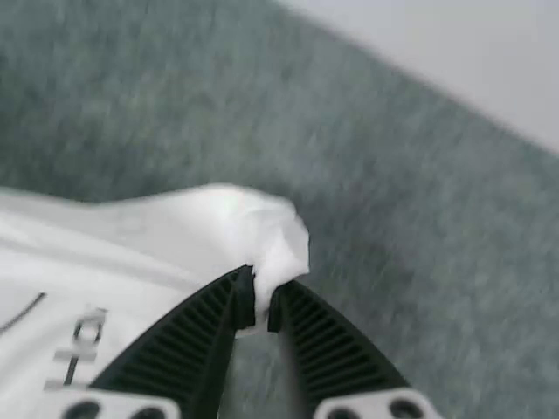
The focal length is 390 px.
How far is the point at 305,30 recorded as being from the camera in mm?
272

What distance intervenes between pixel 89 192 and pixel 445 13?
24.1 centimetres

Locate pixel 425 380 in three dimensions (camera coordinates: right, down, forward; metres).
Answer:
(0.086, 0.106, 0.246)

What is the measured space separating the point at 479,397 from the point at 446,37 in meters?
0.240

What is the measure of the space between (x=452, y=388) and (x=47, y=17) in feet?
1.073

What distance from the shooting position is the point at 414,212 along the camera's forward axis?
268 mm

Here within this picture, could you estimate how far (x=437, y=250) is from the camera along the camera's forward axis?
10.53 inches

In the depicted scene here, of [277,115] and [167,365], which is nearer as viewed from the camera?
[167,365]

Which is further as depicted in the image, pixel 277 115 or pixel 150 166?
pixel 277 115

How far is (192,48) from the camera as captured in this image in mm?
244

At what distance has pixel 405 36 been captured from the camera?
0.278m

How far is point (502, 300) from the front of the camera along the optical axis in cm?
27.6

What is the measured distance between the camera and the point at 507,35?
0.253 m

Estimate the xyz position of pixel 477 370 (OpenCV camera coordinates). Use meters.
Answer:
(0.124, 0.105, 0.259)

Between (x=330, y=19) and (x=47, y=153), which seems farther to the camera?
(x=330, y=19)

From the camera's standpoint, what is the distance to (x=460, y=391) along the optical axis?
25.2 cm

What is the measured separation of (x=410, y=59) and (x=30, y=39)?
244mm

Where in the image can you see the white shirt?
(210, 227)
